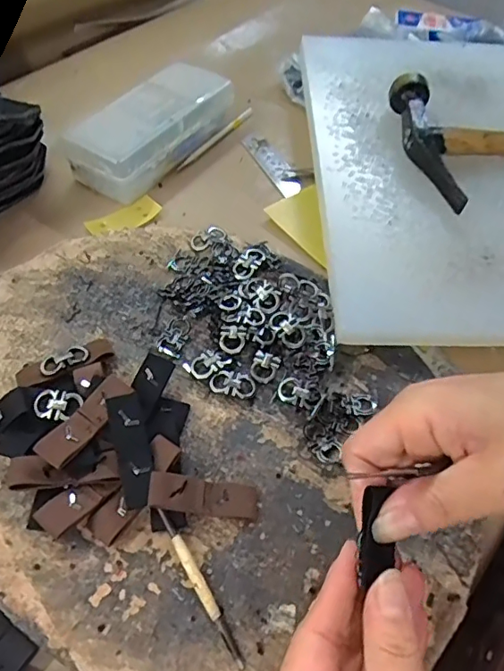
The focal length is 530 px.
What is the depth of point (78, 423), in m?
0.302
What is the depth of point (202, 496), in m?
0.292
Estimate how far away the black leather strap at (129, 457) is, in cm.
29.9
